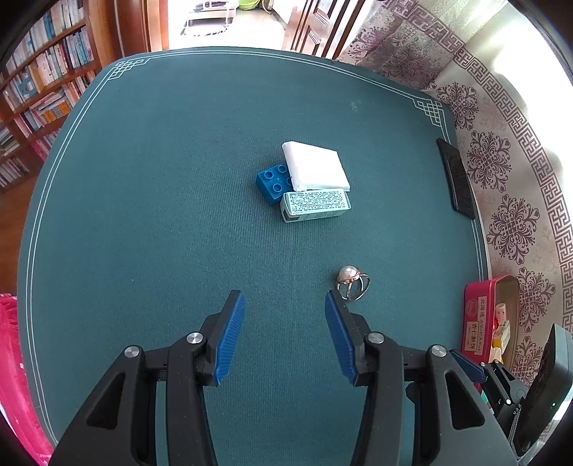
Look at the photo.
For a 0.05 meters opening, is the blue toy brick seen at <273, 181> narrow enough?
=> Yes.
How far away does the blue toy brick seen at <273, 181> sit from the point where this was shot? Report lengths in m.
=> From where the picture was taken, the blue toy brick seen at <273, 181> is about 0.206 meters away.
